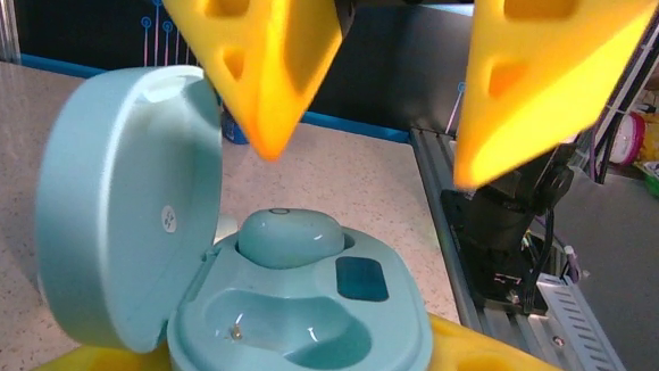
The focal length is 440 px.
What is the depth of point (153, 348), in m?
0.06
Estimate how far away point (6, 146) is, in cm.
50.4
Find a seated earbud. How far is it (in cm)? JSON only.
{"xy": [278, 238], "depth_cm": 8.1}
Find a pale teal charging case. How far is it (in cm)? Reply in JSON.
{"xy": [352, 352], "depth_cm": 6.2}
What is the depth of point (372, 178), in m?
0.59
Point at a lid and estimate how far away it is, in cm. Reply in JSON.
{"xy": [105, 246], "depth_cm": 4.6}
